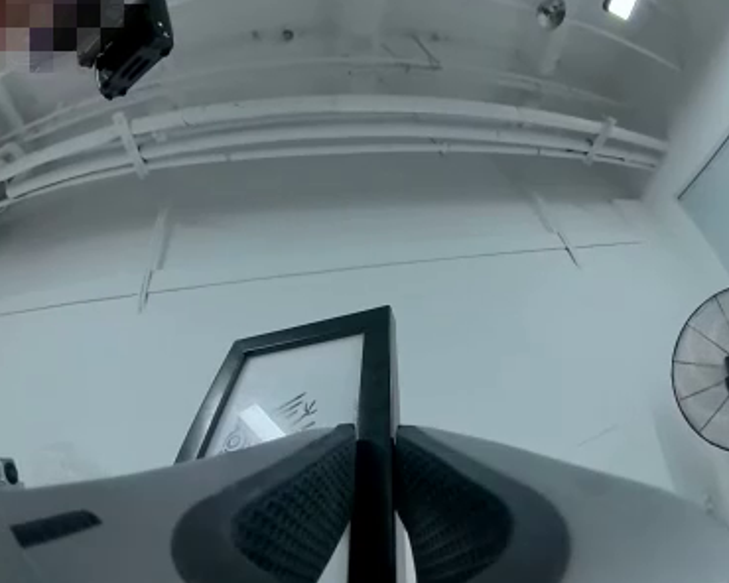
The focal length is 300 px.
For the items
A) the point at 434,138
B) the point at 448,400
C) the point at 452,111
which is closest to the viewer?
the point at 448,400

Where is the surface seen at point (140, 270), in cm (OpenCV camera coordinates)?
(-128.6, -11.5, 148.3)

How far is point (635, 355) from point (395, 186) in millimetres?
1844

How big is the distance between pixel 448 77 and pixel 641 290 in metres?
1.98

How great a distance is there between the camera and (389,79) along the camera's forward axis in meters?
1.75

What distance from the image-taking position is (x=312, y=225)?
172.1cm

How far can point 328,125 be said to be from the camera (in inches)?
56.96

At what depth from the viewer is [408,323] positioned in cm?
140.4

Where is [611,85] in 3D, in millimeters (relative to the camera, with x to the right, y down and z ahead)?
(2315, -1944, 1927)

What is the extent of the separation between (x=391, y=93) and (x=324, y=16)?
0.81 meters

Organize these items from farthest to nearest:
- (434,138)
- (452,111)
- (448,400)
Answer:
(434,138)
(452,111)
(448,400)

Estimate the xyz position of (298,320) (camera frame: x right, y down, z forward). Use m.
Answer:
(-0.313, 0.135, 1.385)

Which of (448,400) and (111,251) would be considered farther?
(111,251)

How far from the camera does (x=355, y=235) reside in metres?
1.69

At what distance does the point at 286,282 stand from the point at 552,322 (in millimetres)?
1423

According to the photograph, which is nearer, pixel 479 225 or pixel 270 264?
pixel 270 264

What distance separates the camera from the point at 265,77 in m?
1.66

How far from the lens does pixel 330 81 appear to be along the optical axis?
68.55 inches

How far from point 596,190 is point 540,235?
1.05 meters

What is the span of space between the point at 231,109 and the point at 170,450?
5.308 feet

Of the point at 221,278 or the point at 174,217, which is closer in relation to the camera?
the point at 221,278

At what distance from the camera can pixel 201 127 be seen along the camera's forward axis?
1.39 meters

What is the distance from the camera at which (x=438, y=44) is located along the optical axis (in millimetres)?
1933
